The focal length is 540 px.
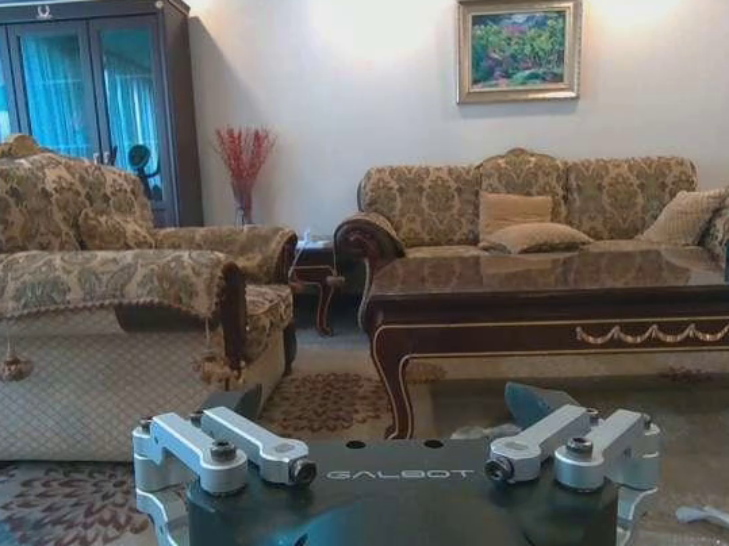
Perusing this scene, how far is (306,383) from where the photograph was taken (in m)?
2.308

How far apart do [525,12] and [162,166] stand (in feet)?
8.320

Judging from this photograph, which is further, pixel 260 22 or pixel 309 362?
pixel 260 22

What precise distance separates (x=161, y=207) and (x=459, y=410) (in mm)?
2316

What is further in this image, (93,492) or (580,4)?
(580,4)

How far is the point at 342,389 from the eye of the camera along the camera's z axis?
2.226 meters

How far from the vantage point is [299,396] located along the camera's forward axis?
2172 mm

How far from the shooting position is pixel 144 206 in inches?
90.76

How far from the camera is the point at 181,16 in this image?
3.459 metres

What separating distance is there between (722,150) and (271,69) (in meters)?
3.053

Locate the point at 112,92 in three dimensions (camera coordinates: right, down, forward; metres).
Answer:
(-1.593, -1.144, 3.323)

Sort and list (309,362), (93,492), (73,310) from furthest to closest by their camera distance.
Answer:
1. (309,362)
2. (93,492)
3. (73,310)

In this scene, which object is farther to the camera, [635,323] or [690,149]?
[690,149]

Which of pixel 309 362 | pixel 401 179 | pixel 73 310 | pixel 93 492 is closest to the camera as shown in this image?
pixel 73 310

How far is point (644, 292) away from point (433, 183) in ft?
6.448

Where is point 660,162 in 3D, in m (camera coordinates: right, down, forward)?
(1.827, -0.681, 3.297)

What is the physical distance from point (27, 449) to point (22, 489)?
0.113 m

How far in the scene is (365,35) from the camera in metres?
3.538

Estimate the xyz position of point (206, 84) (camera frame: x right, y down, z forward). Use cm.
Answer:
(-109.0, -129.9, 363.3)

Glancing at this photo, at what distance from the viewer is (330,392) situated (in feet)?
7.205

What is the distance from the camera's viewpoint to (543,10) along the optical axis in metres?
3.441

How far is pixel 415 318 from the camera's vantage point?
162.3 centimetres

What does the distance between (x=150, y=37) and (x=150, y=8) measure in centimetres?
15.9
